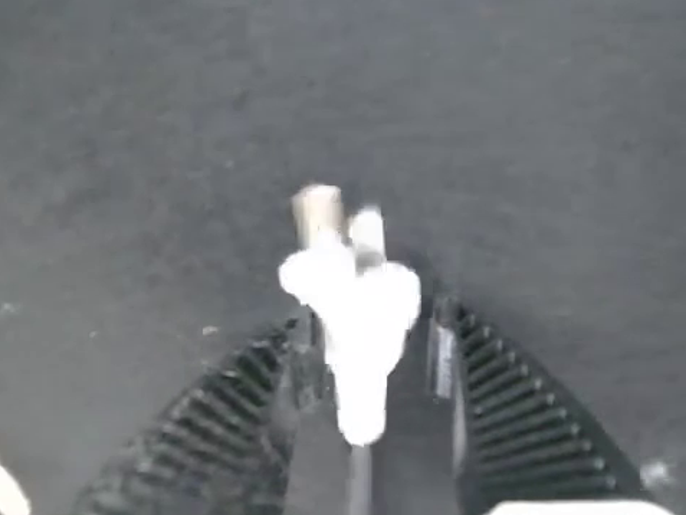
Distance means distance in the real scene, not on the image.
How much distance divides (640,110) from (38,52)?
9.8cm

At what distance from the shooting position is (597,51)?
0.322ft

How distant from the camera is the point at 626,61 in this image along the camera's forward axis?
98 mm

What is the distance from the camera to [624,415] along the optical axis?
0.435ft

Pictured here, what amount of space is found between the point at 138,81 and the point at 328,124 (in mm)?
32

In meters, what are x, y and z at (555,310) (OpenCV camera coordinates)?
(0.040, 0.010, 0.122)

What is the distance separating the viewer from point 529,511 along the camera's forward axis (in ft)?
0.256

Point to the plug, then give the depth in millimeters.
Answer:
(354, 314), 114 millimeters

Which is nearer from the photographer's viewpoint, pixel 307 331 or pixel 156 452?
pixel 156 452

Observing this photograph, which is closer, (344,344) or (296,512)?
(344,344)

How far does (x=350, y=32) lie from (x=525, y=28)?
0.027m

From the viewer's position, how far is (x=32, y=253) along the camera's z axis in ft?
0.421

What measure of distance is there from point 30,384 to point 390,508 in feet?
0.273

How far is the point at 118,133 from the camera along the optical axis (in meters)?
0.114

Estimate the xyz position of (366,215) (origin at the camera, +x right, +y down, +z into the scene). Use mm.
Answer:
(4, -8, 116)

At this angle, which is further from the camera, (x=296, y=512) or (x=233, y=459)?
(x=296, y=512)

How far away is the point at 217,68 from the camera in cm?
10.7

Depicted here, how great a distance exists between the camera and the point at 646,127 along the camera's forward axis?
0.338ft
